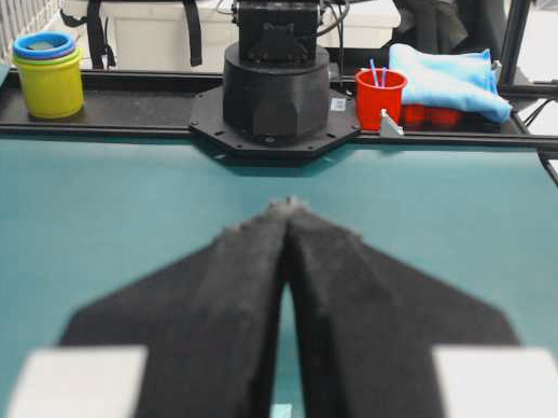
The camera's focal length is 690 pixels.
[INFO] greater camera distance (the spot at pixel (316, 79), the spot at pixel (115, 120)): spot at pixel (115, 120)
[INFO] camera range to the spot at pixel (139, 181) (millimetres): 771
[INFO] distance from the spot at pixel (316, 79) to the spot at pixel (305, 177) (millimetres): 112
[INFO] line length the spot at pixel (303, 42) to the spot at pixel (139, 181) (millimetres): 239
